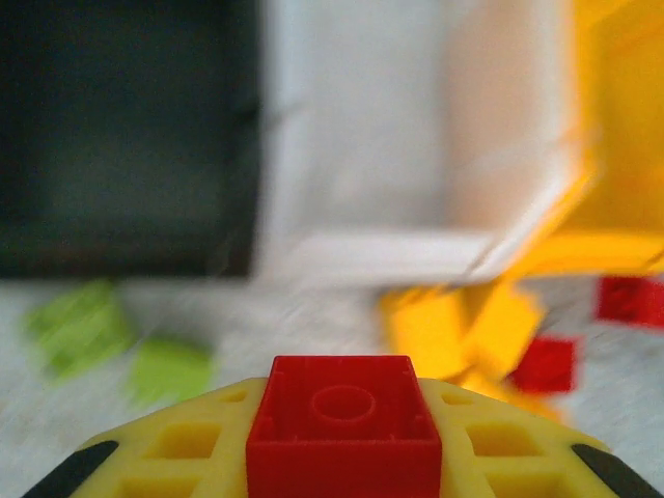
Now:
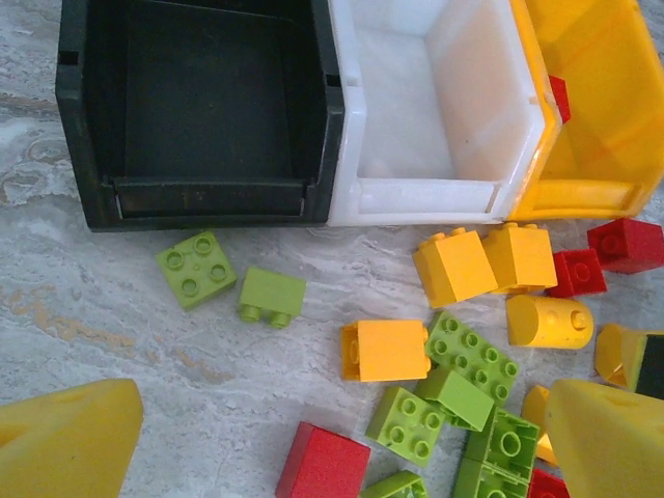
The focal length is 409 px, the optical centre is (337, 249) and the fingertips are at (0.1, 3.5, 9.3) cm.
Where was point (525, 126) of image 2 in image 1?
[544, 177]
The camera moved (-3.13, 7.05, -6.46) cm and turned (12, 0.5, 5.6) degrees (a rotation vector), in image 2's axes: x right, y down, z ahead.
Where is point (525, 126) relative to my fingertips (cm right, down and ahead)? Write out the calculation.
In image 1: (544, 177)
Lens distortion: small
Corrected for the turn = (544, 177) rotated by (-12, -0.5, -5.6) degrees = (532, 244)
Shift in y = 244 - 126 = 118 px
Pixels from centre = 244 - 249 = -5 px
Depth = (focal length * move down - pixels from centre * move ahead) / shift = (409 * 7.05 - (-5) * (-6.46)) / 118 = (2883.45 - 32.3) / 118 = 2851.15 / 118 = 24.2 cm
Right of the camera: about 11.3 cm
Down from the camera: about -7.4 cm
Offset = (right, down, depth) - fingertips = (11.3, -7.4, 24.2) - (0.1, 3.5, 9.3) = (11.2, -10.9, 14.9) cm
If I closed now, would that point be between the fingertips? no
